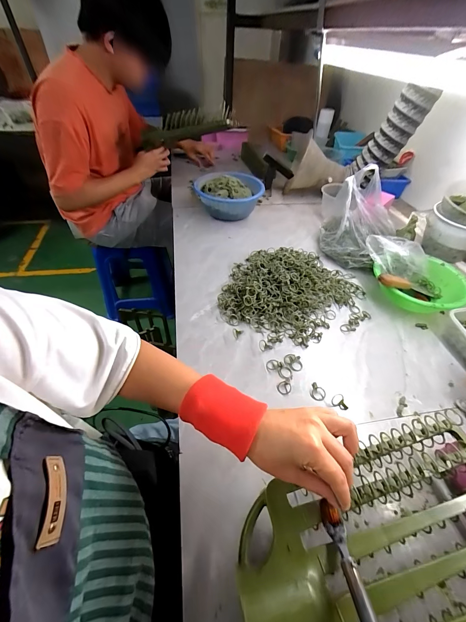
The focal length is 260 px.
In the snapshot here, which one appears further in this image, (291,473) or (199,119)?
(199,119)

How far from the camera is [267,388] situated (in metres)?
0.467

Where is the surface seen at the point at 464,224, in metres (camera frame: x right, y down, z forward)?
(0.599, -0.223, 0.677)

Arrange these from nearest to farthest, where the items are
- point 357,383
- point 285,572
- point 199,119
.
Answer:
point 285,572 < point 357,383 < point 199,119

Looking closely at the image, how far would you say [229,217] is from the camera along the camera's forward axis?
86.7cm

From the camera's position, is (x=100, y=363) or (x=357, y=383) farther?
(x=357, y=383)

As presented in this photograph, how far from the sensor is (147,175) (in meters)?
1.020

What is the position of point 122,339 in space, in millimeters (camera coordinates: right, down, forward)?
(-139, 35, 328)

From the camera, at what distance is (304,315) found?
0.578 m

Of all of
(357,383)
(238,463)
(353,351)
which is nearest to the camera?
(238,463)

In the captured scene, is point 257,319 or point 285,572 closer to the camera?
point 285,572

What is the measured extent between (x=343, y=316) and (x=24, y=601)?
1.968 ft

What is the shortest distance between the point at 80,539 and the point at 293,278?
55.7 cm

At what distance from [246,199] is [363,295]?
17.13 inches

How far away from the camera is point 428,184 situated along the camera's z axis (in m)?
1.035

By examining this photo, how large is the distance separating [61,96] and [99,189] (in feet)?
0.873

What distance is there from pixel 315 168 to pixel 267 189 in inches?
7.59

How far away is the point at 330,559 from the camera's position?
272 millimetres

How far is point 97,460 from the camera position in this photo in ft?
0.884

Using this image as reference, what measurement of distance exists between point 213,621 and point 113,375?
284 millimetres

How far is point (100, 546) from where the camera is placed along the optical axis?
0.271m

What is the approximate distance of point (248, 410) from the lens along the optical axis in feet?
0.981

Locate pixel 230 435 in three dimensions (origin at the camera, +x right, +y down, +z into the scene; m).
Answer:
(-0.002, 0.137, 0.288)
